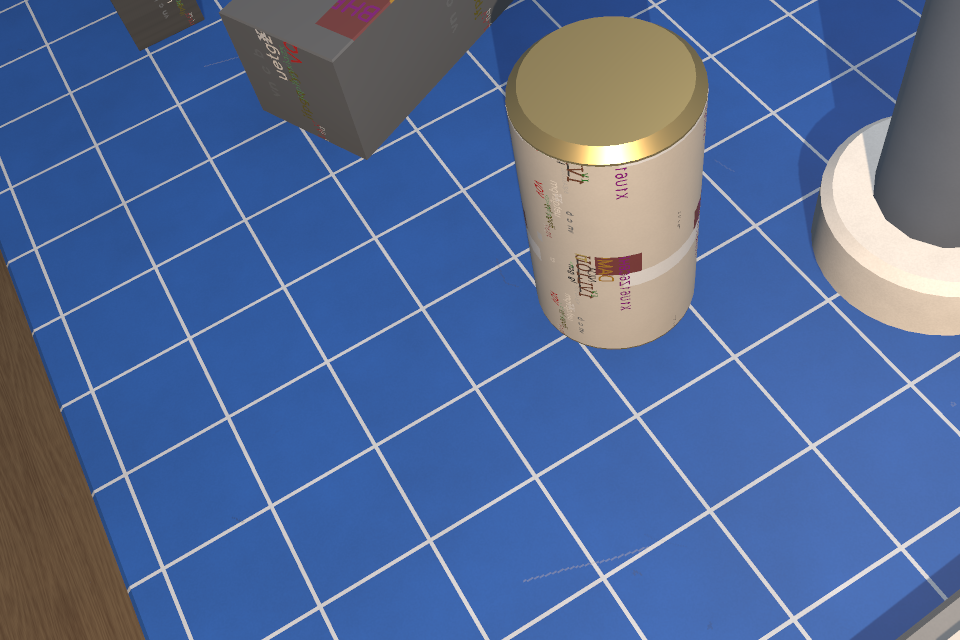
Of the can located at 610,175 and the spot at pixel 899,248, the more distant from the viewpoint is the spot at pixel 899,248.
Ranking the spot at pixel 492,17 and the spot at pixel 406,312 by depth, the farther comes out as the spot at pixel 492,17.
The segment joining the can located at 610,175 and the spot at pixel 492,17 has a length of 236 mm.
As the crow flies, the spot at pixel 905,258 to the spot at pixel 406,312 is 201 mm.
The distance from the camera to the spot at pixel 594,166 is 313 mm.
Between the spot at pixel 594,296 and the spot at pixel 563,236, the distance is 35 mm.
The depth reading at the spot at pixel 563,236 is 351 mm.
